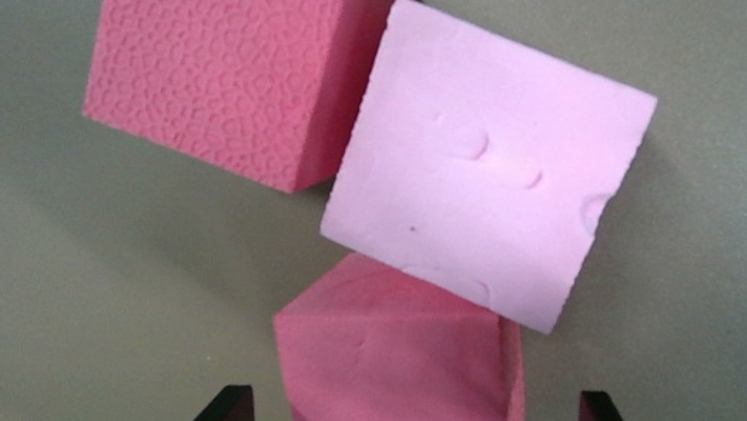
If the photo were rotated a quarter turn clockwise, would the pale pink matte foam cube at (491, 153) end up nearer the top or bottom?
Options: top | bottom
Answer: bottom
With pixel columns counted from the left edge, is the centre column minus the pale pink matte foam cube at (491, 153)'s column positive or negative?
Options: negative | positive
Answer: negative
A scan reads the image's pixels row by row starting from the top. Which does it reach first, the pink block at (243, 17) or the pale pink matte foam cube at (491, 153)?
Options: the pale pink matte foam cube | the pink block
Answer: the pink block
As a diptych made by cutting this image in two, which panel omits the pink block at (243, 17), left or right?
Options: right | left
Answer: right
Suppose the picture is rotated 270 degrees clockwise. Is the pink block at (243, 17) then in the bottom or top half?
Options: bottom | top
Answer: bottom
